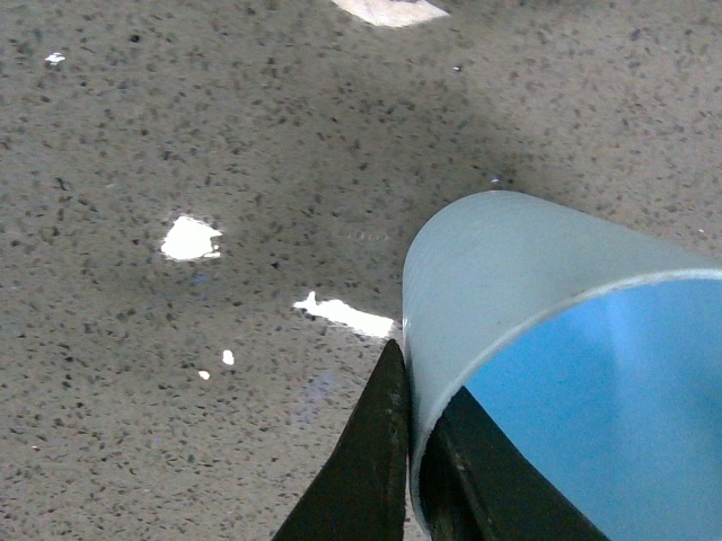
From this vantage point, how far off is point (415, 171)? No need to be exact. 148 millimeters.
Pick the nearer of point (342, 74) and point (432, 495). Point (432, 495).
Find the distance between point (89, 160) and point (482, 134). No need to be exact. 121 millimeters.
